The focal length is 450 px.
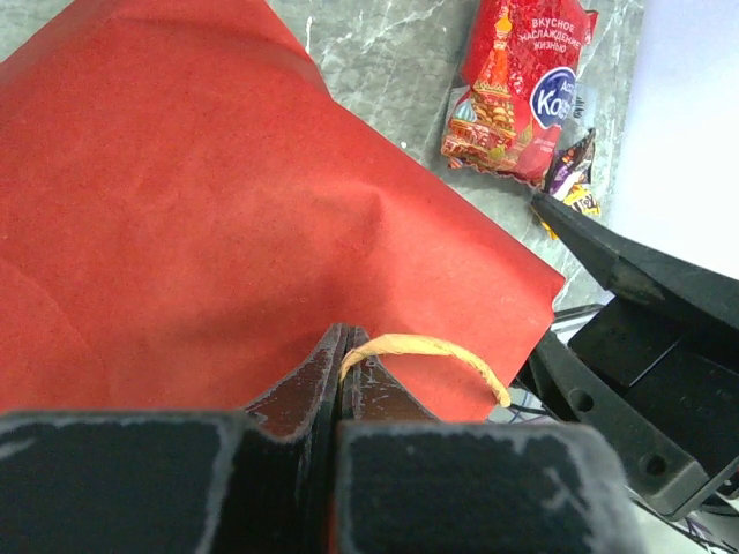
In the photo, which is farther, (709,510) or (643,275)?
(709,510)

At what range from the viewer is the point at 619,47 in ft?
2.257

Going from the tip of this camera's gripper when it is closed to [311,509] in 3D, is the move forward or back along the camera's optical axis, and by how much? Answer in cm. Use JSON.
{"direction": "back", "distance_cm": 8.7}

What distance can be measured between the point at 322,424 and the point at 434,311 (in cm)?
9.2

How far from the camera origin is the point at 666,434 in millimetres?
177

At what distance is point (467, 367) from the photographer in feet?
0.517

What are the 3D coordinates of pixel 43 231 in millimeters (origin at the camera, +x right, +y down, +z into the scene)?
(-119, -18, 163)

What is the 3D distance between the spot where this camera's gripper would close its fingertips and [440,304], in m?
0.029

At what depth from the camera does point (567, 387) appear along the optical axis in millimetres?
186

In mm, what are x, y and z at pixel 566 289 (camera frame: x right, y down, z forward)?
(324, 15, 736)

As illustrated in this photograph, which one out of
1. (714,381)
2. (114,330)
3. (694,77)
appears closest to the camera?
(114,330)

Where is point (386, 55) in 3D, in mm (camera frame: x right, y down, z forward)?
(17, -219, 438)

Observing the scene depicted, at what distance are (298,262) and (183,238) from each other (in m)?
0.044

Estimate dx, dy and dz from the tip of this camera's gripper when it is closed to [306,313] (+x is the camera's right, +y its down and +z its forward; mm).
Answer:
(-24, -6, 18)

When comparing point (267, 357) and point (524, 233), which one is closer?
point (267, 357)

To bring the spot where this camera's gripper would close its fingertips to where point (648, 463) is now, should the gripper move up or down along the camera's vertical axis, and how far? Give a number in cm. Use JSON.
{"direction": "down", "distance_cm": 4.7}

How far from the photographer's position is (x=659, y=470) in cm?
15.7

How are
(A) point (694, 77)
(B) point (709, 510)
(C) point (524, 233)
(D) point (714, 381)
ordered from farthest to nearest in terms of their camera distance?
(A) point (694, 77), (C) point (524, 233), (B) point (709, 510), (D) point (714, 381)

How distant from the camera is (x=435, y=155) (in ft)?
1.648

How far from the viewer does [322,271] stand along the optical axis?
6.62 inches

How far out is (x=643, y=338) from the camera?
0.213m

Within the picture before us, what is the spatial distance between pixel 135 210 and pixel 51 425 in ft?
0.500

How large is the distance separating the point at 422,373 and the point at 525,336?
0.040 m

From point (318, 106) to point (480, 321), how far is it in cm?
10.8

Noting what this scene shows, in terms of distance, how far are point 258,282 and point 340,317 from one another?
0.109 feet

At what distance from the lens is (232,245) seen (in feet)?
0.549
